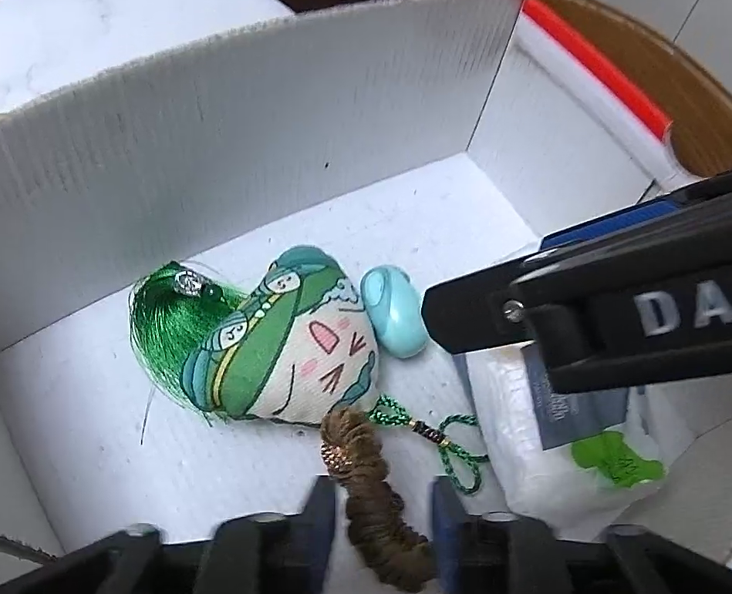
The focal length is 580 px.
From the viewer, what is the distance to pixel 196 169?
219mm

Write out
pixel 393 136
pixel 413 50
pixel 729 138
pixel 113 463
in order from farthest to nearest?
pixel 729 138 > pixel 393 136 > pixel 413 50 > pixel 113 463

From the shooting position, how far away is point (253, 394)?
0.631 feet

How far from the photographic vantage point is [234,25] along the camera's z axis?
0.367 meters

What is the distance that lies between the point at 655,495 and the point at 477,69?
21.0 centimetres

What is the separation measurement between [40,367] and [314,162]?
0.498 ft

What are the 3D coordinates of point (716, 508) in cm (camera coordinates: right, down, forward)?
(10.6, 6.2, 14.3)

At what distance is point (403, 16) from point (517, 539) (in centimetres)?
20.0

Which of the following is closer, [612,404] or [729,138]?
[612,404]

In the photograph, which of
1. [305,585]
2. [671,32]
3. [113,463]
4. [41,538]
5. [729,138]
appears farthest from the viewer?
[671,32]

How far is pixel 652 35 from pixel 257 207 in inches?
14.55

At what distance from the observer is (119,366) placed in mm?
226

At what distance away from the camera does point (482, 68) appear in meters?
0.267

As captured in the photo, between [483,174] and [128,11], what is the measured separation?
0.286 metres

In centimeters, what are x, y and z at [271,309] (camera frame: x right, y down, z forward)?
(-3.4, 0.4, 20.4)

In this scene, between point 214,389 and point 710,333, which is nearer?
point 710,333

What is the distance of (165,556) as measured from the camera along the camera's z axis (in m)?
0.088

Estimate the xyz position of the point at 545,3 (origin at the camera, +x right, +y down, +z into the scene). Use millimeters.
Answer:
(153, -261, 443)

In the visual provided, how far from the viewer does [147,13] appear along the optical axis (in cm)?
36.6

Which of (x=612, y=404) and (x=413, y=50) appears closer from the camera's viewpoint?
(x=612, y=404)

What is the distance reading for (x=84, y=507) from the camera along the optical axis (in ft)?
0.633

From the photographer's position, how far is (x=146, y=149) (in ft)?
0.644

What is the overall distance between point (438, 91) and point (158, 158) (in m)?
0.136
